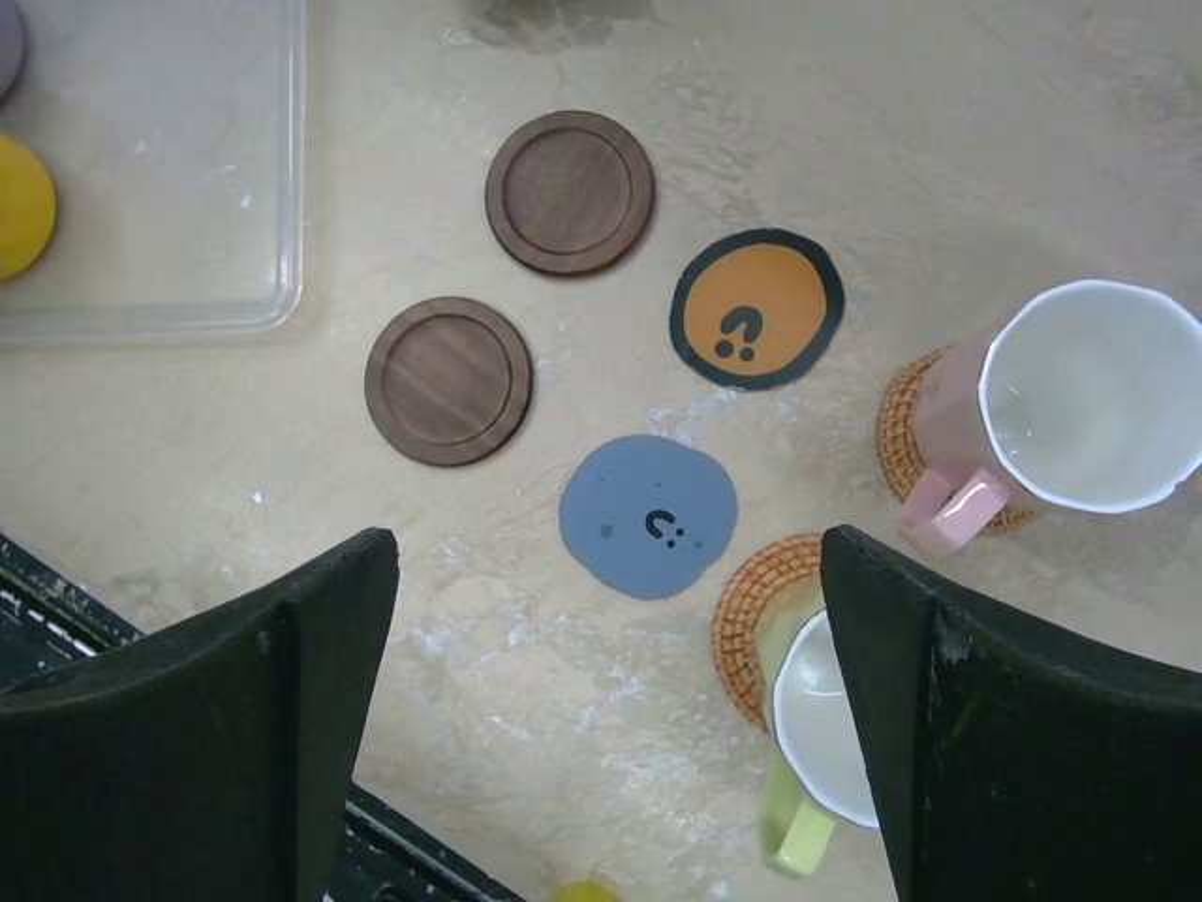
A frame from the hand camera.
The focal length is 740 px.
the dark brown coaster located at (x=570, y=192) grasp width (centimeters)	8.9
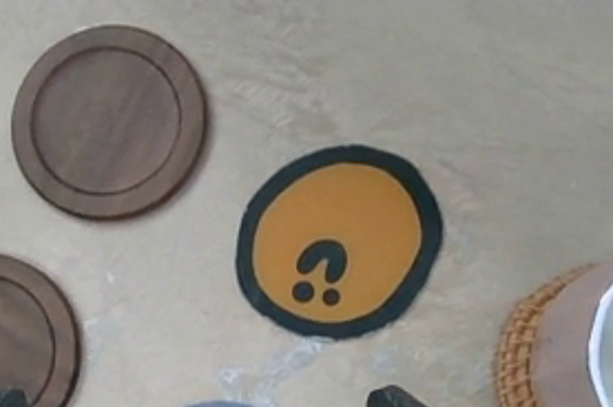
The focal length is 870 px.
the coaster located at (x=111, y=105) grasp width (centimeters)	8.9
